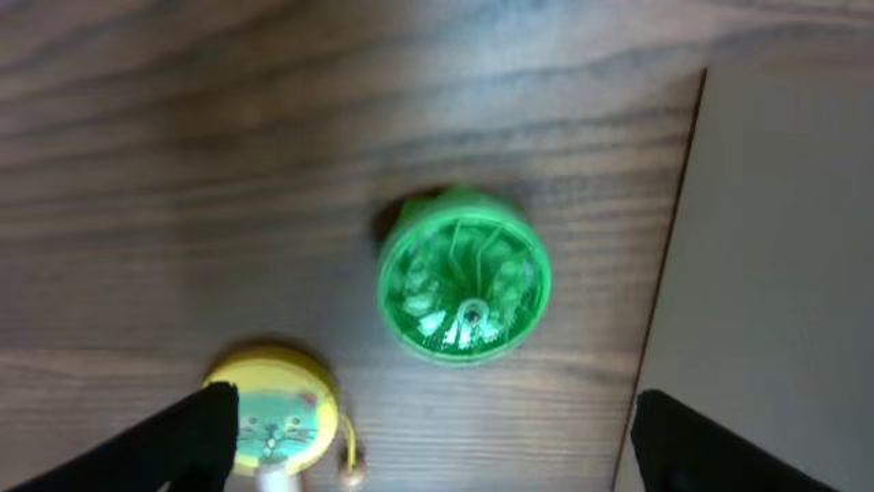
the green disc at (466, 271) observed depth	127 mm
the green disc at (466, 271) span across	51 mm
